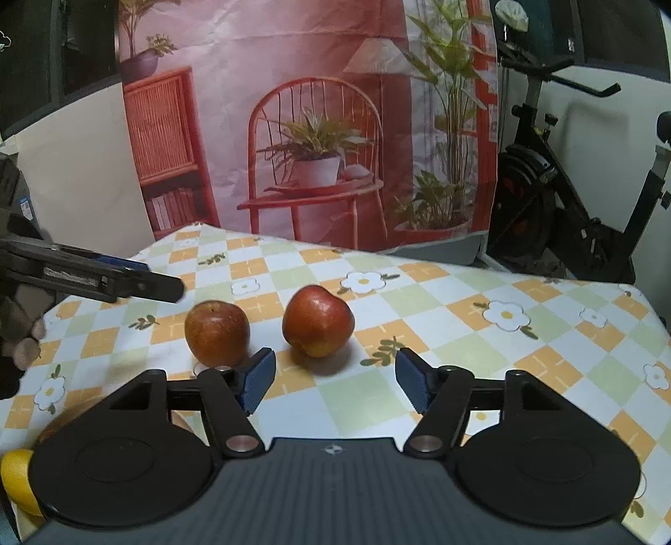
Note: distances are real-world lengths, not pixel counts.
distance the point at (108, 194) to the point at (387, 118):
42 inches.
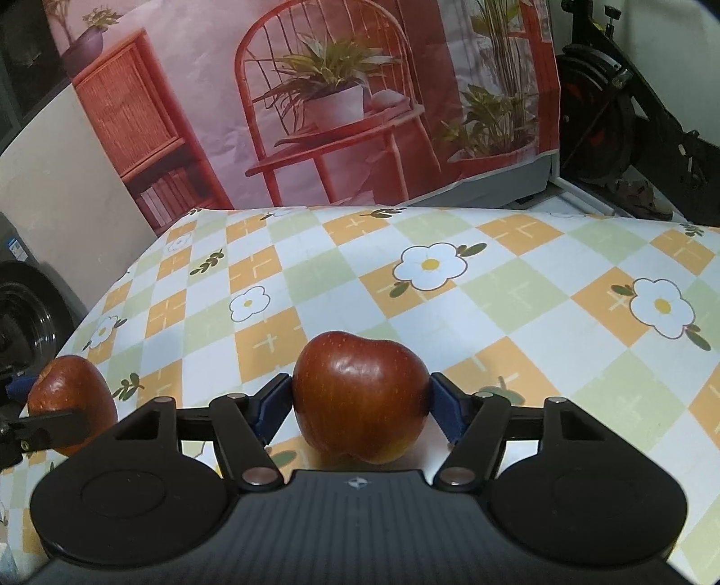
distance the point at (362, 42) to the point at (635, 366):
31 inches.
